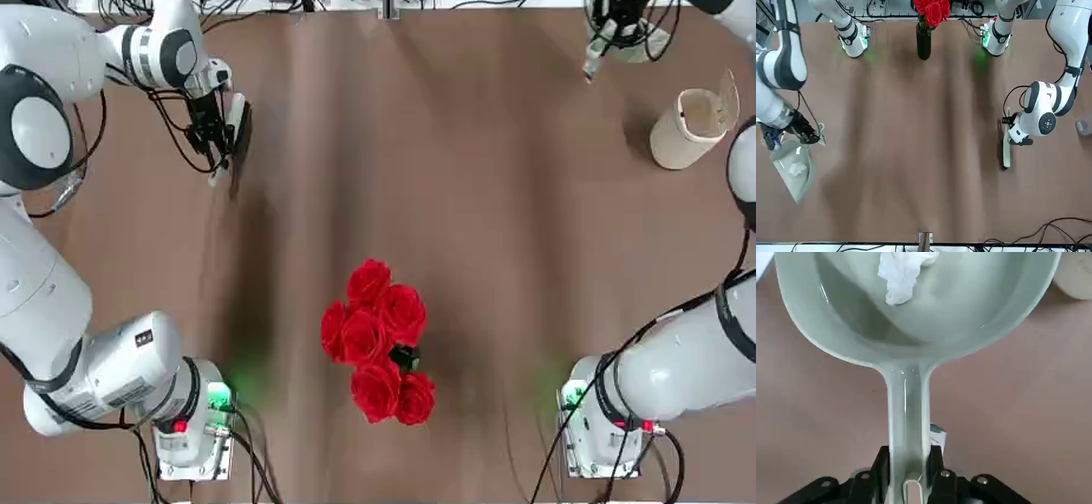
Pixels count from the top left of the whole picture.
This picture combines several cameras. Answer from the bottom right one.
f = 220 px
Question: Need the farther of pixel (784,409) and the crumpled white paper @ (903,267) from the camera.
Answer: pixel (784,409)

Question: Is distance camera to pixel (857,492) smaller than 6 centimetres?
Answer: Nope.

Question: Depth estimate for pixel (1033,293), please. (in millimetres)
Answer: 152

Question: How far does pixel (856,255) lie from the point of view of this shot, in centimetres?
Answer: 20.5

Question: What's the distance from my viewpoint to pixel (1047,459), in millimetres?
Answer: 420

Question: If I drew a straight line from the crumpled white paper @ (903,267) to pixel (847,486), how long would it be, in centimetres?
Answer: 18.6

